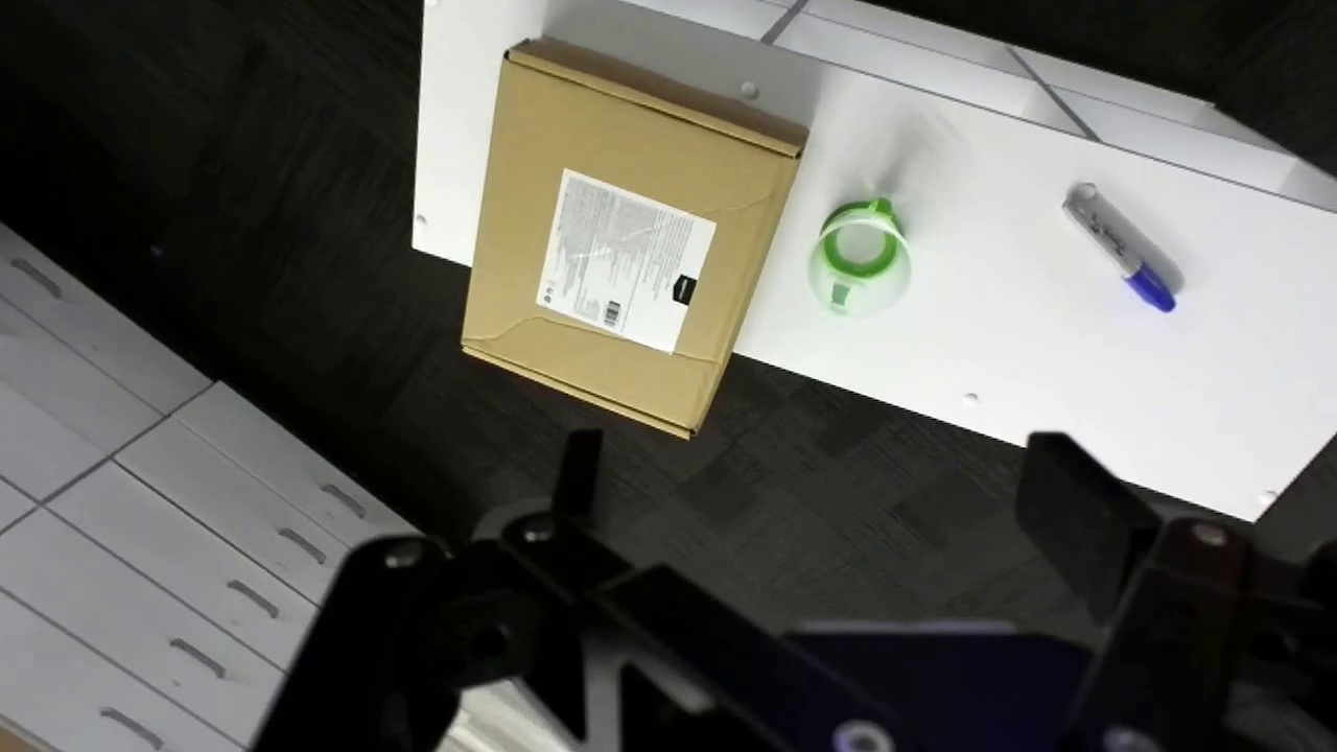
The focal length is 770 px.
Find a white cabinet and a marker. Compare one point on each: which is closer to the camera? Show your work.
White cabinet: at (992, 325), depth ≈ 72.5 cm
Marker: at (1124, 254), depth ≈ 64.8 cm
Comparison: 64.8 < 72.5
Closer: marker
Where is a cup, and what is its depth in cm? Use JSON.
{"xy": [860, 278], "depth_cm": 72.1}
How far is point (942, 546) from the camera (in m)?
1.66
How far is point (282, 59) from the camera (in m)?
1.43
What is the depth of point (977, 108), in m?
0.63
